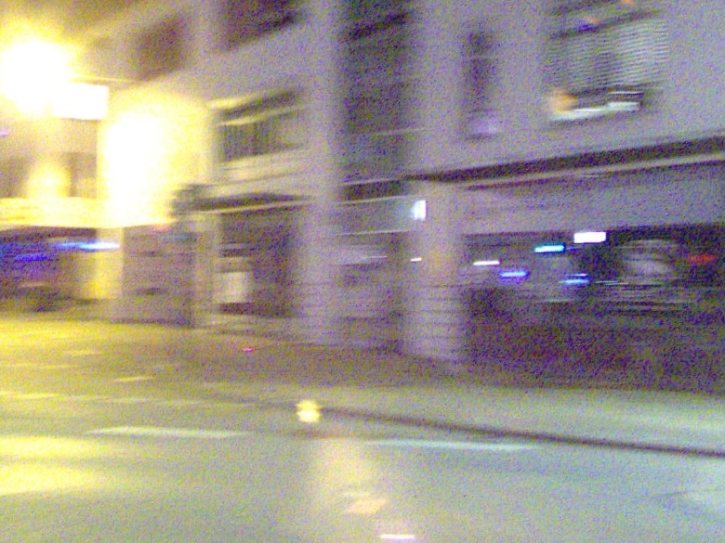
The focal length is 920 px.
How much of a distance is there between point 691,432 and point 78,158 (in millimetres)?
31294

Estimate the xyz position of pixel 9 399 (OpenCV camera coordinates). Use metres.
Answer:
(-4.69, 1.65, 11.74)

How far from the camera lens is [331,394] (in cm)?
1290

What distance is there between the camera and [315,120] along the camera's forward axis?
22379 millimetres

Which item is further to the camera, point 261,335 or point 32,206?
point 32,206

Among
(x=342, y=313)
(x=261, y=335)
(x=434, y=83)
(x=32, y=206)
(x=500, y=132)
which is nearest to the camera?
(x=500, y=132)

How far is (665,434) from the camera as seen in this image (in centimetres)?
1066

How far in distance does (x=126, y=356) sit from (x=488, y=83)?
28.9ft

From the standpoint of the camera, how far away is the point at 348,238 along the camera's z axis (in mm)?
22071

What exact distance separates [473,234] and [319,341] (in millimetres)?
4992

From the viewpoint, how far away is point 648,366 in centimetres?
1899

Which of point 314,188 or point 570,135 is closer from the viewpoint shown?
point 570,135

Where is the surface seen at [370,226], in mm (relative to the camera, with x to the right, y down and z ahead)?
(118, -1025, 22498)

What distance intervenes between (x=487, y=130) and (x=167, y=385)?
27.3 feet

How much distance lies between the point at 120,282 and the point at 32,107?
1138 cm

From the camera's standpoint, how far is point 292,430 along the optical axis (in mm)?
10231

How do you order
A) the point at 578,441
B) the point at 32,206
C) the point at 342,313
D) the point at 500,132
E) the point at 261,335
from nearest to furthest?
1. the point at 578,441
2. the point at 500,132
3. the point at 342,313
4. the point at 261,335
5. the point at 32,206

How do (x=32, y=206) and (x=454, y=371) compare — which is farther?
(x=32, y=206)

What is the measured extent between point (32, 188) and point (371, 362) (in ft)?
79.7

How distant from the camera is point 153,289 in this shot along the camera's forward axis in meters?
31.8

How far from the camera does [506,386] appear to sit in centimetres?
1475

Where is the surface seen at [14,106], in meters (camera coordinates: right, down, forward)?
(-15.42, -7.12, 39.07)

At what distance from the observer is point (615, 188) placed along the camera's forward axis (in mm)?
16292
